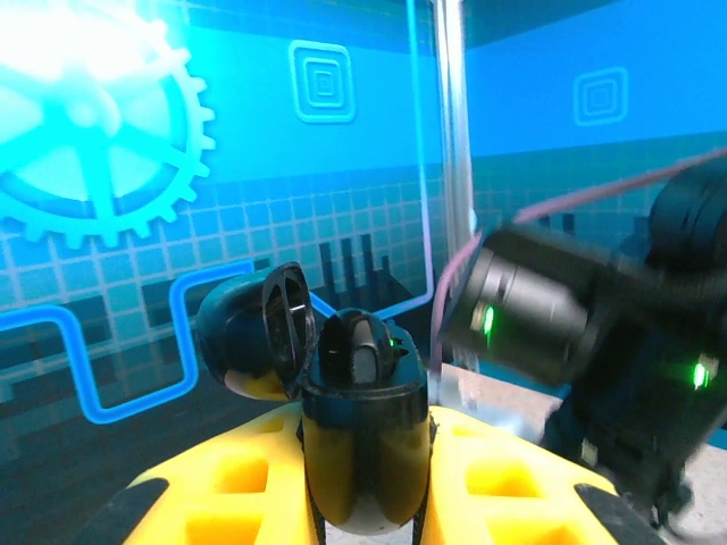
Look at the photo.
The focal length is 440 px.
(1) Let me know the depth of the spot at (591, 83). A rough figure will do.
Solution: 660 millimeters.
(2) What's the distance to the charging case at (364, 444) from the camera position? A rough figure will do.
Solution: 63 millimeters.
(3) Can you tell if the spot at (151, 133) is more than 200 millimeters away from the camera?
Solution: Yes.
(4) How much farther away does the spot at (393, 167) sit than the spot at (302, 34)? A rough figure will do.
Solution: 138 millimeters.
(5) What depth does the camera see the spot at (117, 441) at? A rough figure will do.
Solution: 522 millimeters.
